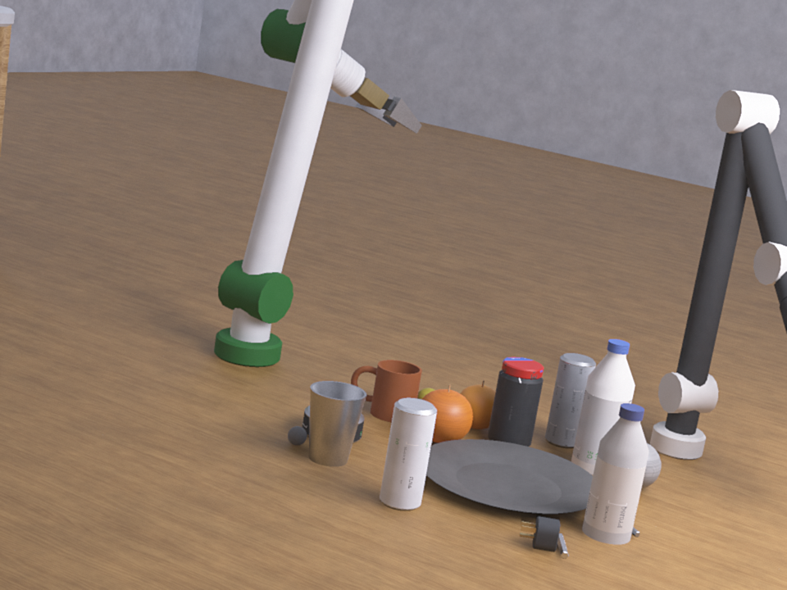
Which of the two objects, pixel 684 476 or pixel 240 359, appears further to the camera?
pixel 240 359

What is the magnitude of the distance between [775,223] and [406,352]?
0.71 meters

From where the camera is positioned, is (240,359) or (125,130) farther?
(125,130)

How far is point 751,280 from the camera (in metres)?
3.51

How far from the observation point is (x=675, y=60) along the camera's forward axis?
196.81 inches

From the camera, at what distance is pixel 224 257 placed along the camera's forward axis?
9.506 ft

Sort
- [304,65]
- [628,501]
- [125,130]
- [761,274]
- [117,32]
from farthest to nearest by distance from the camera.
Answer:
[117,32] → [125,130] → [304,65] → [761,274] → [628,501]

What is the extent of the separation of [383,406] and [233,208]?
1.41 m

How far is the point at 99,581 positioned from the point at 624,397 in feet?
2.69

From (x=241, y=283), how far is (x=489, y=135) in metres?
3.29

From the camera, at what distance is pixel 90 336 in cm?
225.4

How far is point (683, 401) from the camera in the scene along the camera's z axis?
2093 millimetres

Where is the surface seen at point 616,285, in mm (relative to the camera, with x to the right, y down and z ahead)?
(507, -21, 3217)

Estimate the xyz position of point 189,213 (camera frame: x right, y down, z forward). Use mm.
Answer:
(-470, -188, 3257)

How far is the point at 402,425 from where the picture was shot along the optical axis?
1.74 m

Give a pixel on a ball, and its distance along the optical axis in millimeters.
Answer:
(297, 435), 1914 millimeters

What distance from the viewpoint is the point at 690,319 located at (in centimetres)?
209.4

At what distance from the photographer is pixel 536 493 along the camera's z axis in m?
1.88

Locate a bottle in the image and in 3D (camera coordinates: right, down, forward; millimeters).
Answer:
[617, 479], at (277, 229, 1746)
